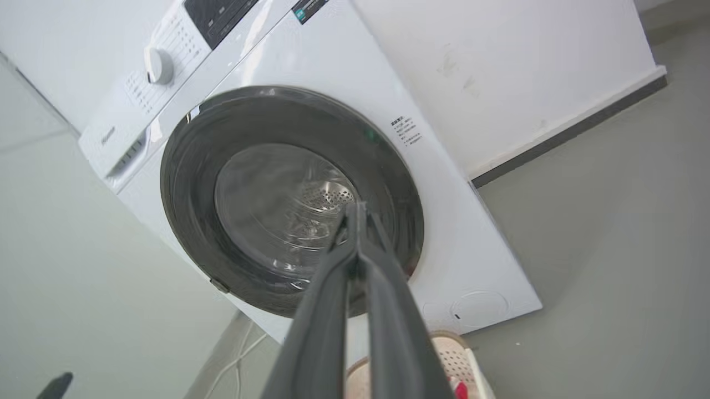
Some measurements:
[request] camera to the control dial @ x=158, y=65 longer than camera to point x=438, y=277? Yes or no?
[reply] no
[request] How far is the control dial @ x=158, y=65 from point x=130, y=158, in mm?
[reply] about 206 mm
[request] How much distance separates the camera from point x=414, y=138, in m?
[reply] about 0.418 m
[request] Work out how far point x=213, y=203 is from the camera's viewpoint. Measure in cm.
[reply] about 54.0 cm
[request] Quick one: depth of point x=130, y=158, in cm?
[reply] about 51.8 cm
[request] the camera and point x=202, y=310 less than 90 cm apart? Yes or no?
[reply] no
